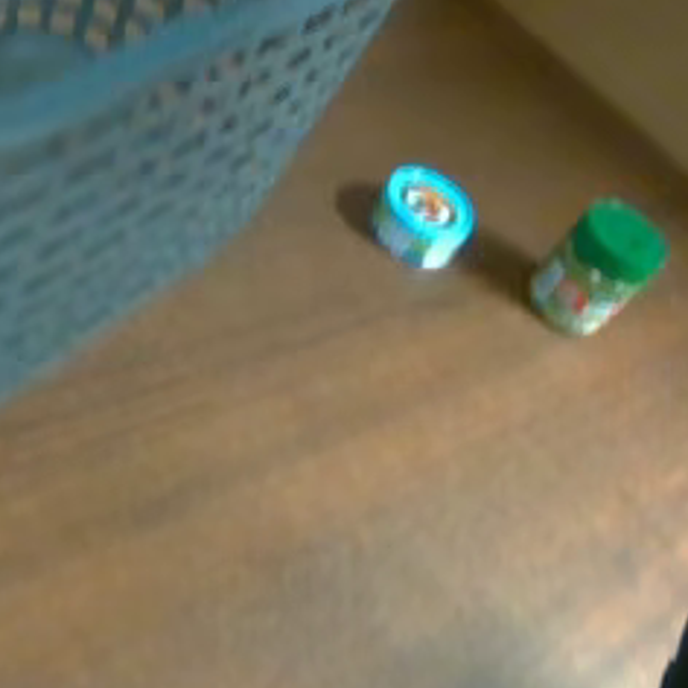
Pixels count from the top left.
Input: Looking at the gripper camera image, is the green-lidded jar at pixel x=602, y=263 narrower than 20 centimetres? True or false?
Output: true
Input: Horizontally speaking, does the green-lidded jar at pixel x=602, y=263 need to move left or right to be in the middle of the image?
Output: left
